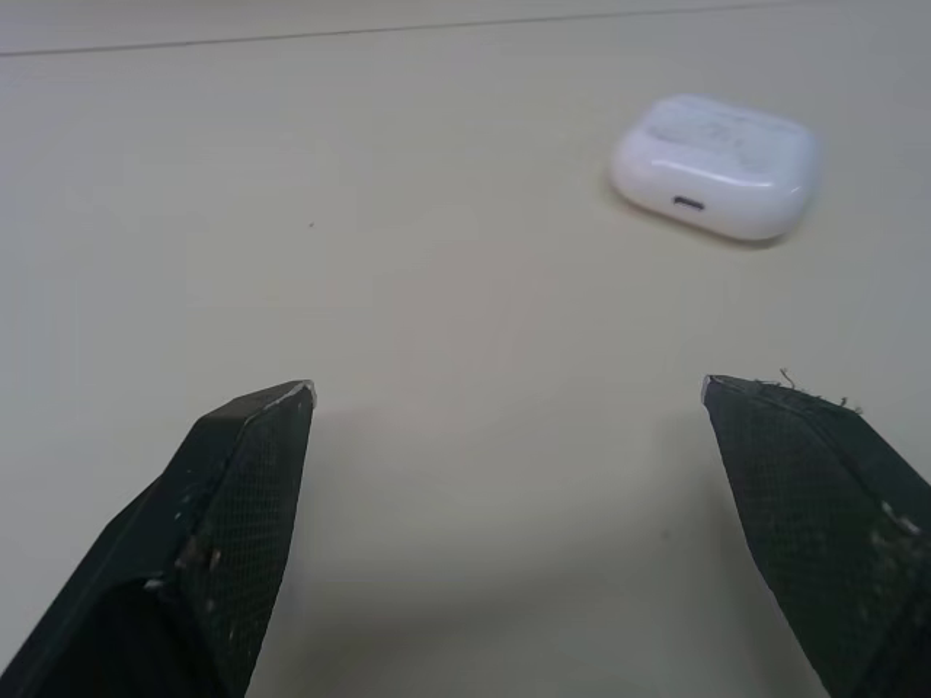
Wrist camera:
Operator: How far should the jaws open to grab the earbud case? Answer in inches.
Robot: 2.0 inches
